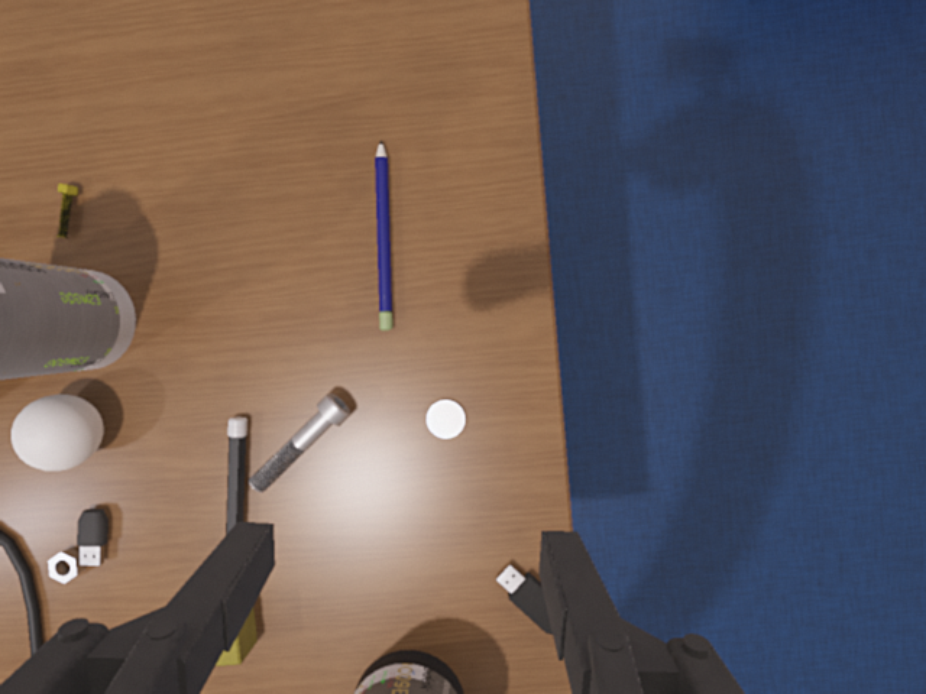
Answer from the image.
<question>How would the gripper need to translate, in its own coordinates, for its tips to touch the pen at pixel <384, 239>?
Options: right 0.030 m, down 0.068 m, forward 0.211 m | right 0.030 m, up 0.068 m, forward 0.211 m | left 0.030 m, up 0.068 m, forward 0.211 m | left 0.030 m, down 0.068 m, forward 0.211 m</question>
<answer>left 0.030 m, up 0.068 m, forward 0.211 m</answer>
<question>How would the gripper need to translate, in its own coordinates, for its tips to touch the nut?
Options: right 0.227 m, down 0.127 m, forward 0.190 m | left 0.227 m, down 0.127 m, forward 0.190 m | left 0.227 m, up 0.127 m, forward 0.190 m | right 0.227 m, up 0.127 m, forward 0.190 m</question>
<answer>left 0.227 m, down 0.127 m, forward 0.190 m</answer>
<question>How would the gripper need to translate, in its own coordinates, for its tips to touch the plug?
Options: left 0.051 m, up 0.133 m, forward 0.171 m | right 0.051 m, up 0.133 m, forward 0.171 m | left 0.051 m, down 0.133 m, forward 0.171 m | right 0.051 m, down 0.133 m, forward 0.171 m</question>
<answer>right 0.051 m, down 0.133 m, forward 0.171 m</answer>
<question>How would the gripper need to translate, in its own coordinates, for its tips to touch the spot at <355, 320>?
Options: right 0.048 m, up 0.021 m, forward 0.211 m | right 0.048 m, down 0.021 m, forward 0.211 m | left 0.048 m, down 0.021 m, forward 0.211 m | left 0.048 m, up 0.021 m, forward 0.211 m</question>
<answer>left 0.048 m, up 0.021 m, forward 0.211 m</answer>
<question>Euclidean distance, fingertips → the ball?
Options: 0.266 m | 0.395 m</question>
<answer>0.266 m</answer>
<question>The pencil at pixel <236, 472> - right of the hand or not?
Options: No | Yes</question>
<answer>No</answer>
